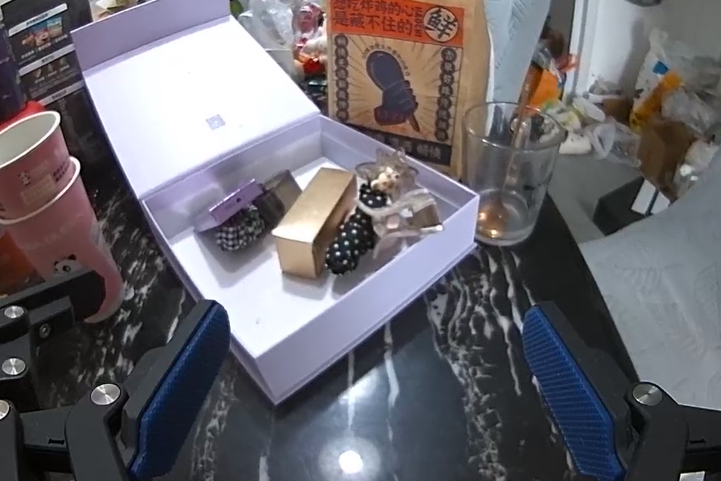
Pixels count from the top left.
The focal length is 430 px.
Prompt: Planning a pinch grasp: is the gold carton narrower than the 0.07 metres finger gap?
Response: yes

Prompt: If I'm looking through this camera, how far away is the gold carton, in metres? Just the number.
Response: 0.329

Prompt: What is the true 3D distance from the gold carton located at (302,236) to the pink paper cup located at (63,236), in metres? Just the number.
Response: 0.191

